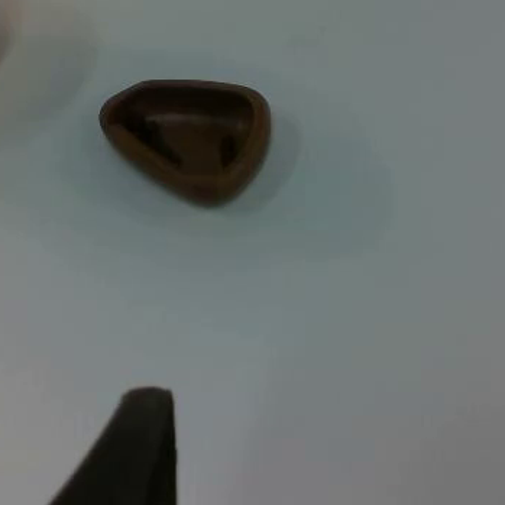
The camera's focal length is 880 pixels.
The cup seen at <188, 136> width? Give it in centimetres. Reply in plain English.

For the cup seen at <188, 136>, the width is 8.7 cm.

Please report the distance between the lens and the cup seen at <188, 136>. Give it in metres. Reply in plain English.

Looking through the camera, the cup seen at <188, 136> is about 0.490 m away.

